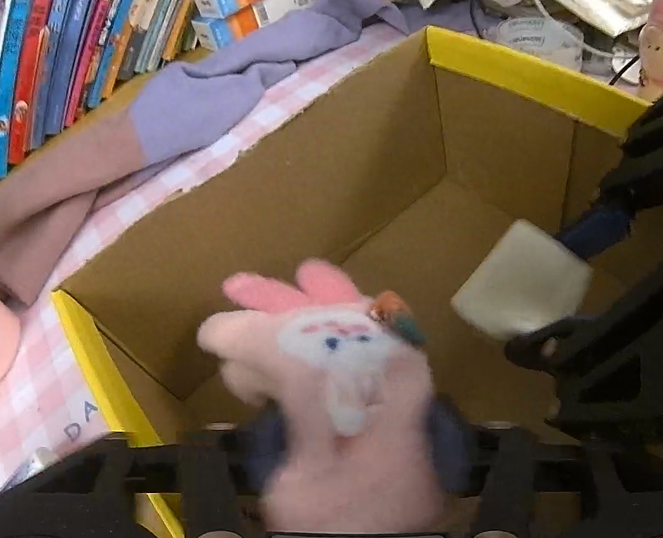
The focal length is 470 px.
Which would the camera see as farther away: pixel (167, 160) or pixel (400, 250)? pixel (167, 160)
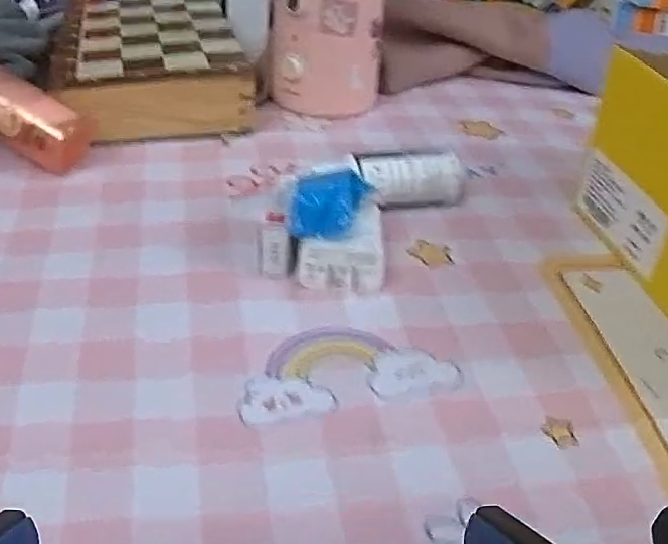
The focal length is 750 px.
Which would the camera see as farther away: pixel (330, 217) or pixel (394, 188)? pixel (394, 188)
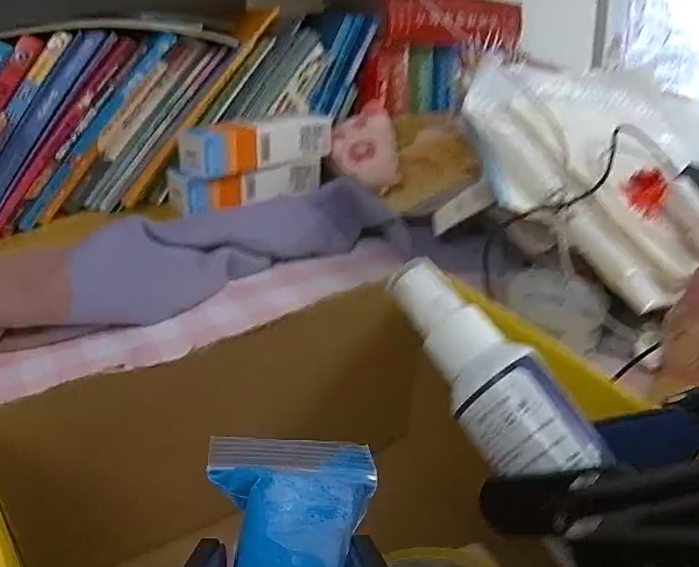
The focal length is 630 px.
Which would the camera see as farther away: pixel (540, 36) or pixel (16, 521)? pixel (540, 36)
